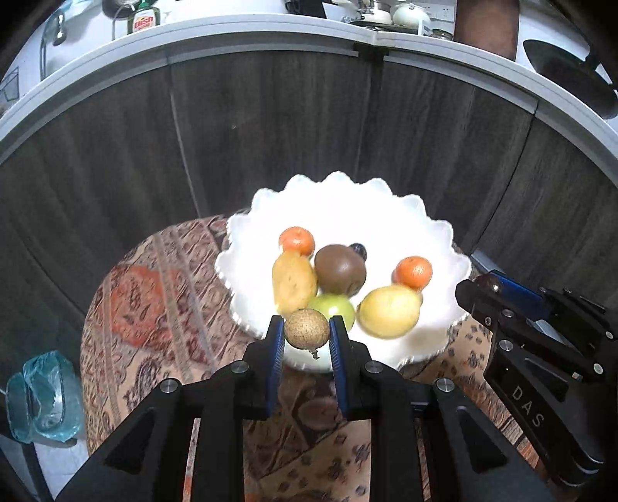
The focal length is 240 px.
The distance between the lens and the spot at column 408, row 138 is 44.4 centimeters.
Measured from the camera, the spot at column 456, row 333 is 24.2 centimeters away.
The camera depth at the spot at column 427, row 106 is 35.9 centimeters.
Comparing the spot at column 474, row 299 with the spot at column 155, row 112, the object at greater depth is the spot at column 155, row 112.
